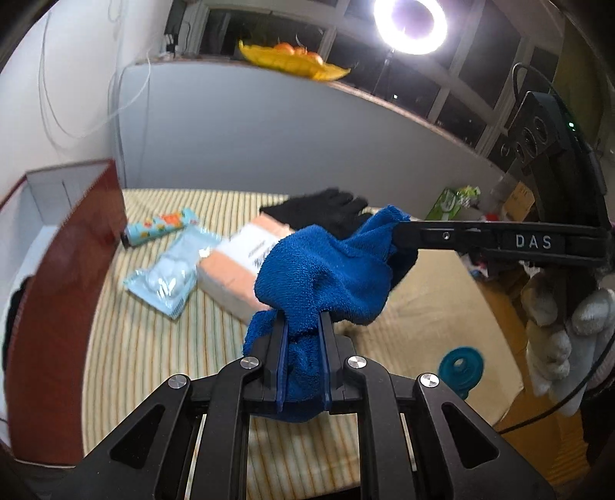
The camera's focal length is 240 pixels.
Checking: how far is the point at (192, 360) from my camera right now? Tell me briefly.
=> The camera is 17.2 centimeters from the point at (192, 360).
Would you say the point at (294, 124) is behind the point at (393, 171), depth-wise, from the camera's view?
=> no
I'm wondering how far the point at (393, 171) is from the point at (148, 181). Tell me briefly.
=> Around 75.6 centimeters, point to point.
How far does the point at (148, 181) lie from the point of view of this shot? Tell me briefly.
=> I'd say 54.5 centimeters.
